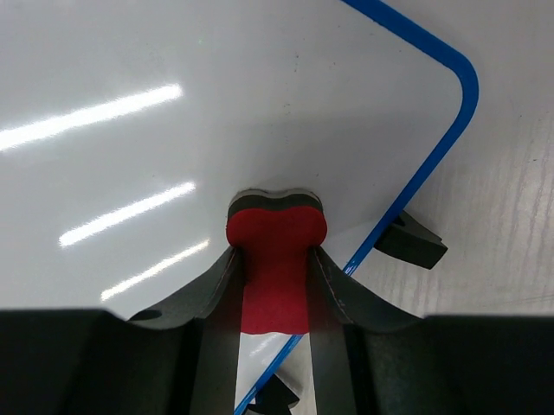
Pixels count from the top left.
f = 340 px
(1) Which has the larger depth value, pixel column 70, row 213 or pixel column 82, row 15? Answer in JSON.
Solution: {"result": "pixel column 70, row 213"}
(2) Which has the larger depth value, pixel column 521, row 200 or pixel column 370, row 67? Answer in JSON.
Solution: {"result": "pixel column 521, row 200"}
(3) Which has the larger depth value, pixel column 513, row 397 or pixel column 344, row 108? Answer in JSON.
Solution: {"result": "pixel column 344, row 108"}
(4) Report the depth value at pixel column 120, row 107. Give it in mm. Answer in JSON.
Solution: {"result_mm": 135}
